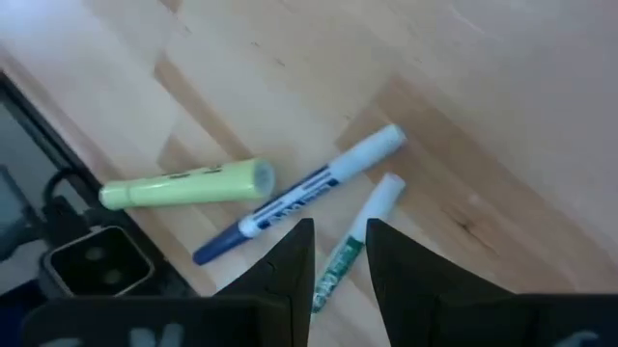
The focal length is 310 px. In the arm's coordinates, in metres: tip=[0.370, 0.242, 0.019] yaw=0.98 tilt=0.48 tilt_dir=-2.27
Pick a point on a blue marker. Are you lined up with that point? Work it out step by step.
Blue marker: at (370, 150)
Where the gripper would land: (364, 202)
Offset right in the image ≈ 0.004 m
Offset up in the image ≈ 0.024 m
Image right, in the arm's axes = (cos(yaw), sin(yaw)) = (cos(0.98), sin(0.98)) = (0.557, 0.830)
Image up, in the arm's axes = (-sin(yaw), cos(yaw)) = (-0.830, 0.557)
Move = offset right × image right + offset up × image up = 0.004 × (0.557, 0.830) + 0.024 × (-0.830, 0.557) = (-0.018, 0.017) m
Goal = tip + move = (0.370, 0.242) + (-0.018, 0.017) = (0.352, 0.259) m
Distance to move = √((-0.018)² + 0.017²) = 0.025 m
Lined up (within 0.02 m)? 0.025 ≥ 0.02, so no
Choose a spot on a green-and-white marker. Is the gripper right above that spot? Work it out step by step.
Green-and-white marker: at (377, 208)
Where the gripper would land: (364, 202)
Offset right in the image ≈ 0.005 m
Offset up in the image ≈ -0.002 m
Image right, in the arm's axes = (cos(yaw), sin(yaw)) = (cos(0.98), sin(0.98)) = (0.557, 0.830)
Image up, in the arm's axes = (-sin(yaw), cos(yaw)) = (-0.830, 0.557)
Move = offset right × image right + offset up × image up = 0.005 × (0.557, 0.830) + (-0.002) × (-0.830, 0.557) = (0.004, 0.003) m
Goal = tip + move = (0.370, 0.242) + (0.004, 0.003) = (0.374, 0.245) m
Distance to move = √(0.004² + 0.003²) = 0.005 m
Lined up (within 0.02 m)? 0.005 < 0.02, so yes
